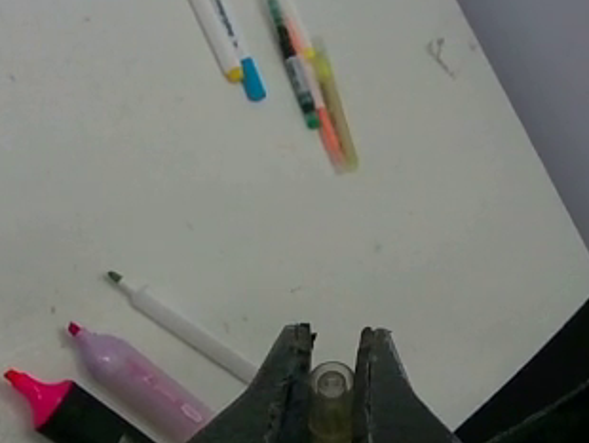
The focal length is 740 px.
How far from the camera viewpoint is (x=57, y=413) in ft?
1.173

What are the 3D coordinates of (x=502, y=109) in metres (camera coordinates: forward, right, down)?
(0.766, 0.221, -0.119)

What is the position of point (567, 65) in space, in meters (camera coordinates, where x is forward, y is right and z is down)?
(0.786, 0.301, -0.172)

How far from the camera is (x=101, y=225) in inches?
16.94

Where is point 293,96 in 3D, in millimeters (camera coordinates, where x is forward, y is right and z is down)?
(573, 0, -96)

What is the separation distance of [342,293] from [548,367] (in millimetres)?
335

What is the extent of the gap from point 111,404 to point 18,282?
0.077 metres

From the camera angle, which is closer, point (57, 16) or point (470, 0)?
point (57, 16)

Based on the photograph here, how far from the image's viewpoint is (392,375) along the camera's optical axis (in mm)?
114

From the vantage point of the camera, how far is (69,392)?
365 mm

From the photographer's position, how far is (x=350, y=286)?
1.720ft

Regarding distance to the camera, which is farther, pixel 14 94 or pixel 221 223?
pixel 221 223

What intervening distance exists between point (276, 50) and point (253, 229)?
0.543 ft

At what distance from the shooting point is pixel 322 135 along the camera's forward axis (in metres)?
0.571

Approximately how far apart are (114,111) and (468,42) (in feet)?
1.472

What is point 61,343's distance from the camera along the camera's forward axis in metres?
0.388

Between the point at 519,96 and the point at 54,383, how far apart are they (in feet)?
2.068

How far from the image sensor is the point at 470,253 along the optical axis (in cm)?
62.4

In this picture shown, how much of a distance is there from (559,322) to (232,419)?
62.3 centimetres

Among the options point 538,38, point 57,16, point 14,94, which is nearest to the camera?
point 14,94

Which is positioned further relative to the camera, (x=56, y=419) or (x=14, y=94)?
(x=14, y=94)

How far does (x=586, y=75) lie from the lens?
2.537 feet

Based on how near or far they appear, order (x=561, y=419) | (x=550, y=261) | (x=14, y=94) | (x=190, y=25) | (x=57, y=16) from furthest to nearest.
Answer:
(x=550, y=261)
(x=190, y=25)
(x=57, y=16)
(x=14, y=94)
(x=561, y=419)
